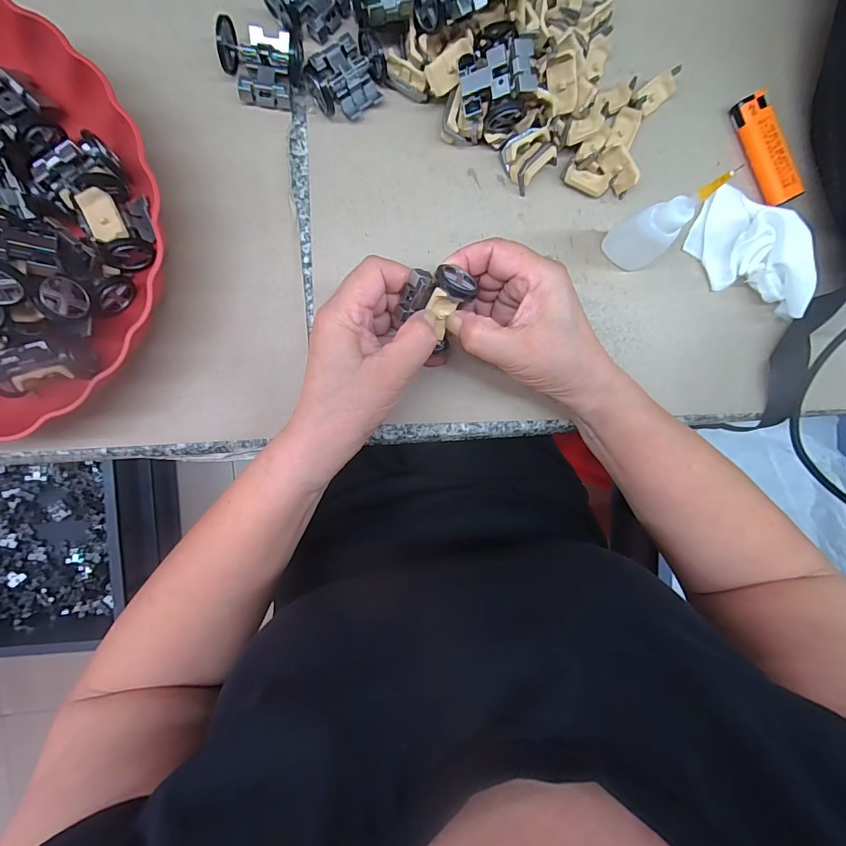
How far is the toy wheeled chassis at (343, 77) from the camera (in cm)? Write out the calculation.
Endpoints: (315, 52), (359, 118)
Actual size ≈ 5.1 cm
Apparent size = sqrt((359 - 315)^2 + (118 - 52)^2) = 79 px
Focal length ≈ 400 px
Depth = focal length * actual size / apparent size = 400 * 5.1 / 79 = 25.8 cm
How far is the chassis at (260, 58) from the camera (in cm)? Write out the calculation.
Endpoints: (219, 14), (290, 111)
Actual size ≈ 7.7 cm
Apparent size = sqrt((290 - 219)^2 + (111 - 14)^2) = 120 px
Depth = focal length * actual size / apparent size = 400 * 7.7 / 120 = 25.7 cm
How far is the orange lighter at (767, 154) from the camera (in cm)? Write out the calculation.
Endpoints: (744, 97), (787, 202)
Actual size ≈ 8.4 cm
Apparent size = sqrt((787 - 744)^2 + (202 - 97)^2) = 113 px
Depth = focal length * actual size / apparent size = 400 * 8.4 / 113 = 29.7 cm
